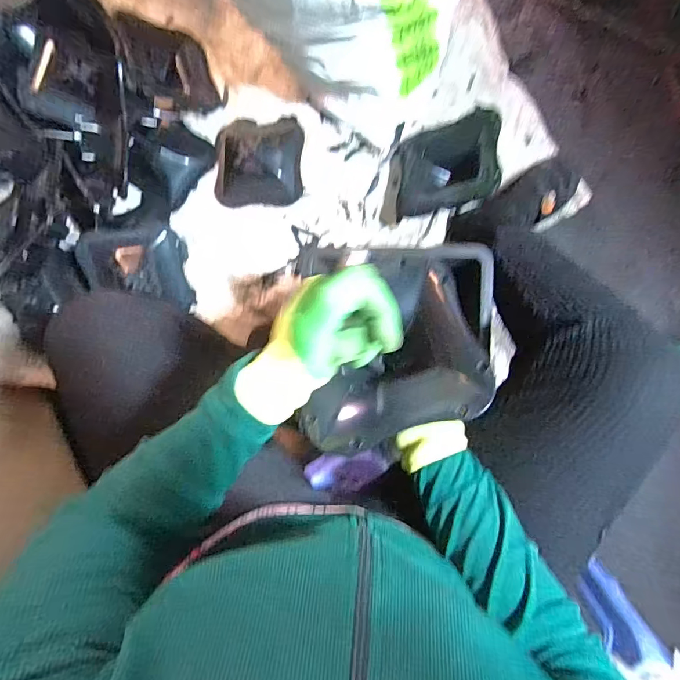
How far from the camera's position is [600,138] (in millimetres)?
773

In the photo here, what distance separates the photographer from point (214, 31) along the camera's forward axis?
89.6 cm

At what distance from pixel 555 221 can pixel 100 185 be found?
0.888 metres

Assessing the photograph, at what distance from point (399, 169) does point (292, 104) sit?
0.876ft

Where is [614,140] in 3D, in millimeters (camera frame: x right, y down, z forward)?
(505, -369, 772)

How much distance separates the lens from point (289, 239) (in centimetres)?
85.8

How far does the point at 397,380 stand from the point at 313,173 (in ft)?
1.826

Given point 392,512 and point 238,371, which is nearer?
point 238,371

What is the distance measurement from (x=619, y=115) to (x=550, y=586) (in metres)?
0.812

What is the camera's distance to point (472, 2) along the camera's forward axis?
2.648 feet

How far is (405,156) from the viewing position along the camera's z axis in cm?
80.6

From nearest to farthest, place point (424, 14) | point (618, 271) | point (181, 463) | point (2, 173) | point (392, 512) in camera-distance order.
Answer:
point (181, 463), point (392, 512), point (424, 14), point (618, 271), point (2, 173)

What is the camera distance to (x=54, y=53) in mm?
814

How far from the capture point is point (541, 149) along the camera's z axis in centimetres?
78.5

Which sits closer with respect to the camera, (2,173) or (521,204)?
(521,204)

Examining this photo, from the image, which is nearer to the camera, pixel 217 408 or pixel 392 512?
pixel 217 408

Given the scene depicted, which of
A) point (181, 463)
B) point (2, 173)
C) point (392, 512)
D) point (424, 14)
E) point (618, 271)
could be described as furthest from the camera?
point (2, 173)

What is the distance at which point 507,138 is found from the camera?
31.35 inches

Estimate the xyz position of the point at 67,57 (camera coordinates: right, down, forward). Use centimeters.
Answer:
(-52.7, -54.5, 80.9)

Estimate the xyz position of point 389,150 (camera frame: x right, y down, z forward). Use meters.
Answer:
(0.096, -0.370, 0.819)

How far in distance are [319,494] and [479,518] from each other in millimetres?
243

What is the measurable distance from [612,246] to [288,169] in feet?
2.035

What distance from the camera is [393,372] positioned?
18.88 inches
